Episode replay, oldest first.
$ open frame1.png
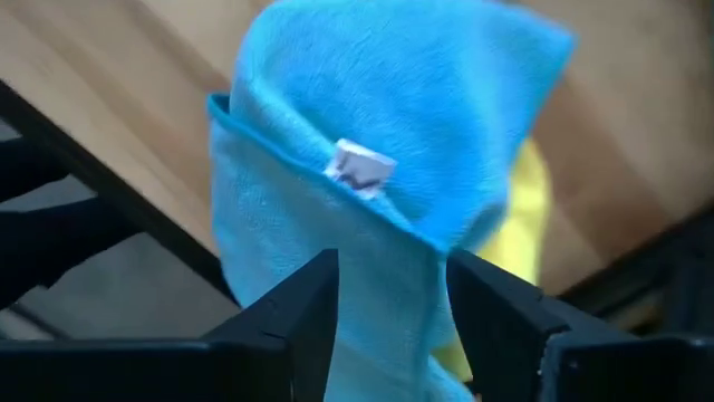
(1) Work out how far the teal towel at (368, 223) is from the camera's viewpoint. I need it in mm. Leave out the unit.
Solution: 127
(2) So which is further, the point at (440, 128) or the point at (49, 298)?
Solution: point at (49, 298)
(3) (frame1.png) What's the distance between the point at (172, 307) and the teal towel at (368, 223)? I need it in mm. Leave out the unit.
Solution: 1255
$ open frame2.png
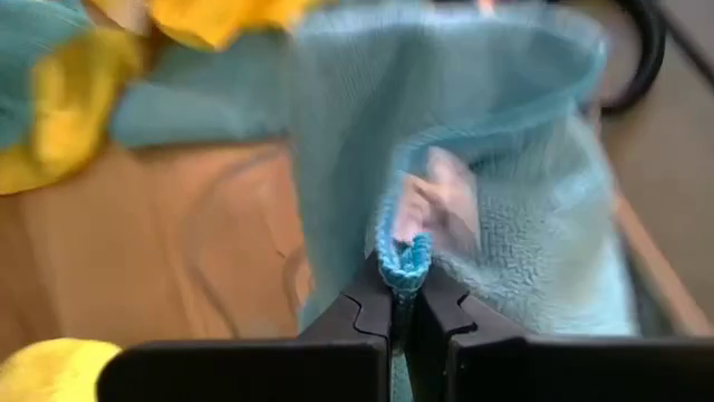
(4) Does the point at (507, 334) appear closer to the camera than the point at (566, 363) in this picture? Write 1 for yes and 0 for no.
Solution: 0
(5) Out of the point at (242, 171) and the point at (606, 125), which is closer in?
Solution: point at (242, 171)
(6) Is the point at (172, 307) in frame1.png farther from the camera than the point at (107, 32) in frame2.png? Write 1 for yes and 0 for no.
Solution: 1
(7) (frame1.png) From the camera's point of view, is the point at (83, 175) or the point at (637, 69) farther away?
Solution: point at (83, 175)
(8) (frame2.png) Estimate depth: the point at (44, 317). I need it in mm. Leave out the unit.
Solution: 221
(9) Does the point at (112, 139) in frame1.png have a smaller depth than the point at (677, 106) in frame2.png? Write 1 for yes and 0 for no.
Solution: 1
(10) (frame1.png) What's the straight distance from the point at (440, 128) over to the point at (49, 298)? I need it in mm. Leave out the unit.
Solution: 1552
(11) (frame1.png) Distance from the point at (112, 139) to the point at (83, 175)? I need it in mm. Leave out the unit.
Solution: 34
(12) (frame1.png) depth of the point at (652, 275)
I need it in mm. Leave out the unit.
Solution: 216
